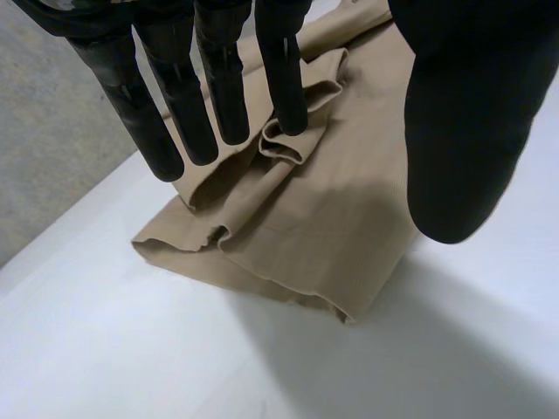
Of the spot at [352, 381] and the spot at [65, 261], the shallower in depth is the spot at [352, 381].
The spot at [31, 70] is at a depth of 0.514 meters.
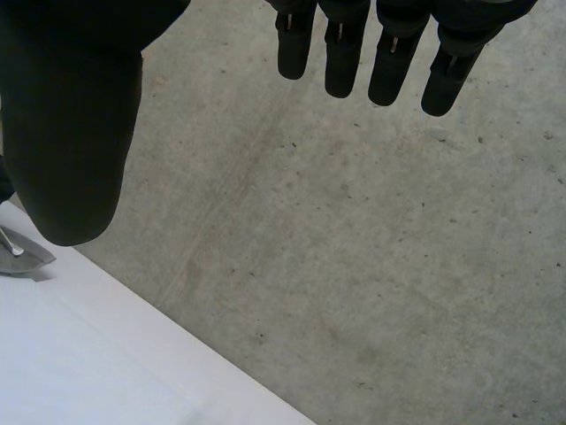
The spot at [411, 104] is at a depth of 0.645 meters.
